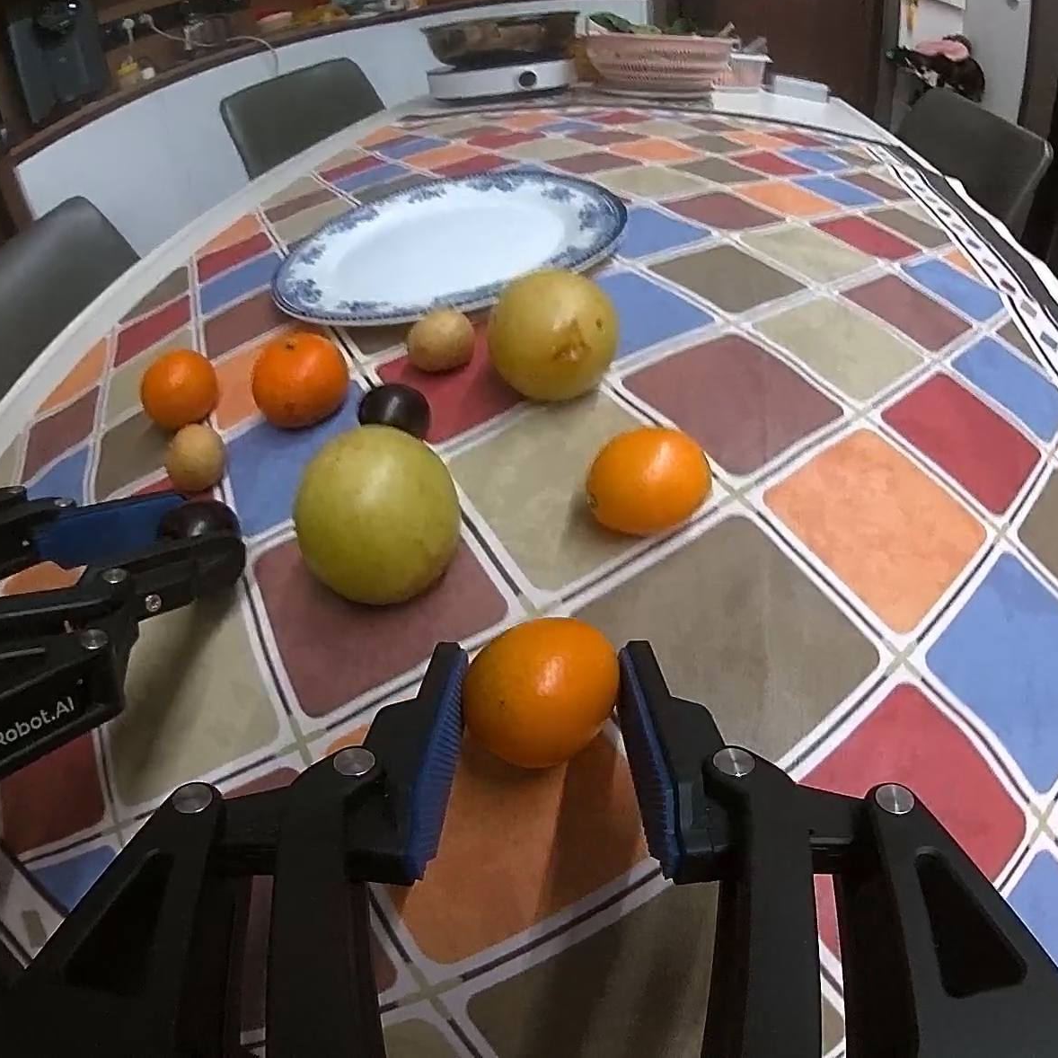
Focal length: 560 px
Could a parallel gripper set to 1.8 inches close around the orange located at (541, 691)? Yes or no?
Yes
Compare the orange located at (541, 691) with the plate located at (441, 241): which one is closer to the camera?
The orange
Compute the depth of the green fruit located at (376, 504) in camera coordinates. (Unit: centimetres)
~13.5 centimetres
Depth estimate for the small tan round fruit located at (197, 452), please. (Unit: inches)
~7.2 inches
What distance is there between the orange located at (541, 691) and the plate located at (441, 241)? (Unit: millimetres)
~297 millimetres
